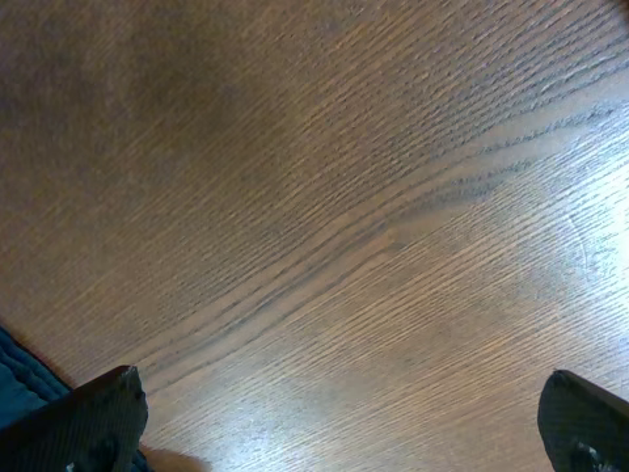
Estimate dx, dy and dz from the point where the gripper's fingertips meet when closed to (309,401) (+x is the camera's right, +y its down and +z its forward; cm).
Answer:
(-0.8, 5.5, 13.6)

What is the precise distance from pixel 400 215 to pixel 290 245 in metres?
0.052

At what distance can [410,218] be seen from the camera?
0.184 meters

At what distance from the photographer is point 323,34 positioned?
0.533 feet

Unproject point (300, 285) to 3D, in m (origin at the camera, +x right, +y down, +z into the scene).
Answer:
(-0.006, 0.023, 0.205)

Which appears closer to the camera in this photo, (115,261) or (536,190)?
(536,190)

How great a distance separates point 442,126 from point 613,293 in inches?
4.35

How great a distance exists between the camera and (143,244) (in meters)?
0.209

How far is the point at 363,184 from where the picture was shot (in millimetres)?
182

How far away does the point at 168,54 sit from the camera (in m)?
0.174

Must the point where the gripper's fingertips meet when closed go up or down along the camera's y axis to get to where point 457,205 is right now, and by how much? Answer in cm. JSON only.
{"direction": "up", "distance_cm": 4.8}

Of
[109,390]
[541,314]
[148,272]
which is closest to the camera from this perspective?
[109,390]

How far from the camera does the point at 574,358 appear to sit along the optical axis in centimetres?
19.9

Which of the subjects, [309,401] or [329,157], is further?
[309,401]

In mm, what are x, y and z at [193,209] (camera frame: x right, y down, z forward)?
(-55, -12, 198)

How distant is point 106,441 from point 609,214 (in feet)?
0.630

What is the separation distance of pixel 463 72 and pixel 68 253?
7.91 inches

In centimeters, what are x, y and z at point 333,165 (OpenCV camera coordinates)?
(0.8, -3.0, 18.1)

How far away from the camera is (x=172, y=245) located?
8.14 inches

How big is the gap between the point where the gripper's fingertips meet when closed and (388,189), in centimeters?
10.5

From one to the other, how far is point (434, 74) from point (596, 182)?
0.081m

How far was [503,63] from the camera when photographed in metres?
0.156

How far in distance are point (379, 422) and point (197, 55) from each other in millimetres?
201

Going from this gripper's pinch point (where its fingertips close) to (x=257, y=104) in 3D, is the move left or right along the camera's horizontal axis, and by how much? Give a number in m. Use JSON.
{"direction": "left", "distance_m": 0.029}

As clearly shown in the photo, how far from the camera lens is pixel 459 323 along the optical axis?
200mm

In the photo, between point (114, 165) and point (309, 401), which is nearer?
point (114, 165)

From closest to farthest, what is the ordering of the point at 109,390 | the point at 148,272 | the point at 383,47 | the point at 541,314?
the point at 109,390
the point at 383,47
the point at 541,314
the point at 148,272
